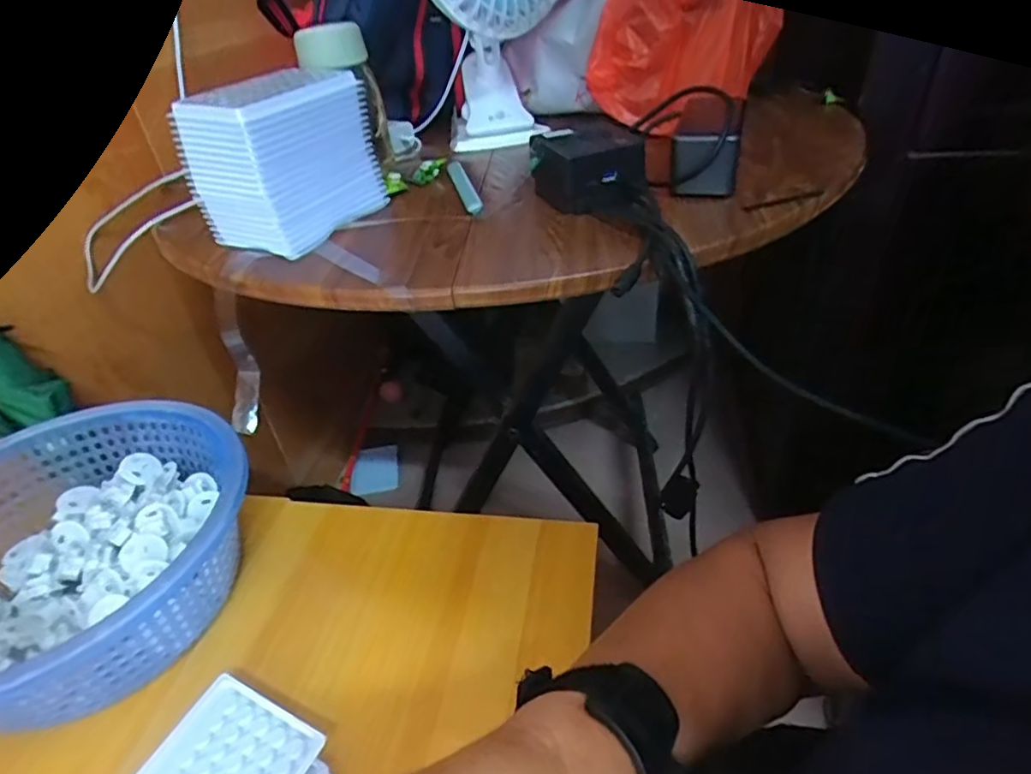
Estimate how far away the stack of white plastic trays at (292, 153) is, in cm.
50.2
